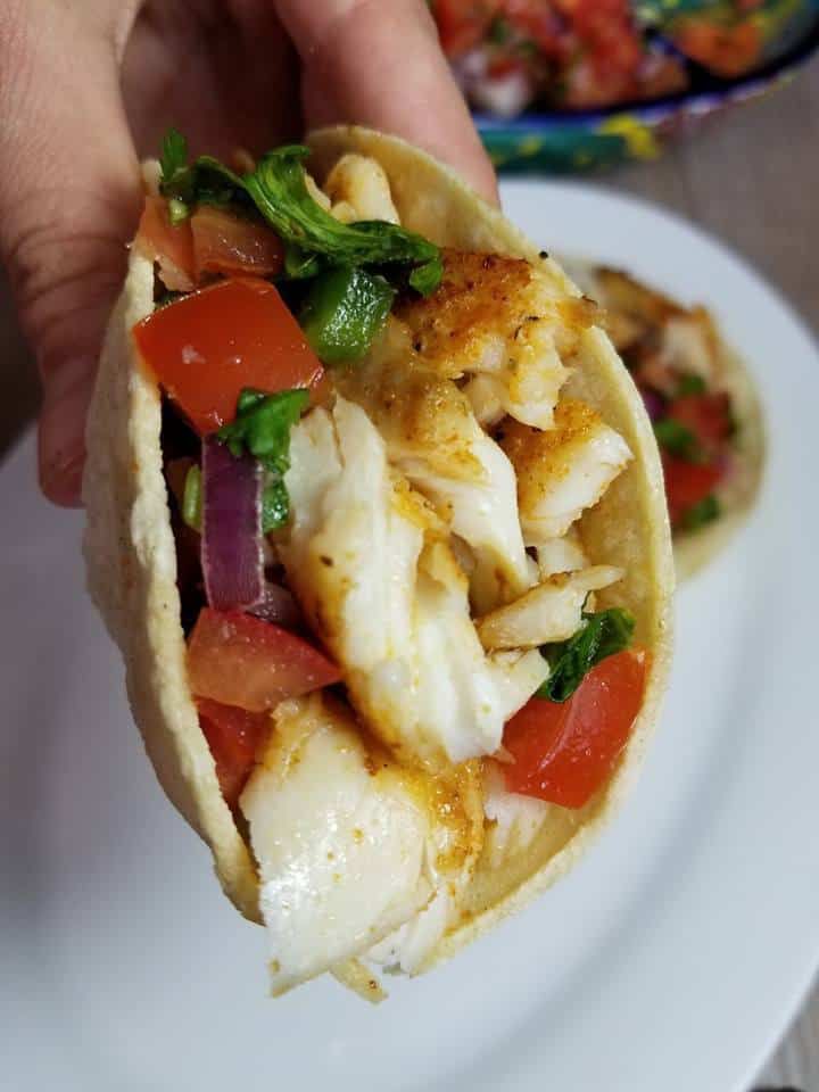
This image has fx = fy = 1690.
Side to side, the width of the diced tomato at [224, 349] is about 2.2 cm.
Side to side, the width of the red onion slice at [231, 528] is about 0.8 cm.
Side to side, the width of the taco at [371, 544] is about 8.1 cm.
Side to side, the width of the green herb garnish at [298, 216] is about 1.8 cm.
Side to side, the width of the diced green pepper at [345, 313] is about 1.1 cm.
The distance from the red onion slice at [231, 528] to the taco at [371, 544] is 1.9 cm.
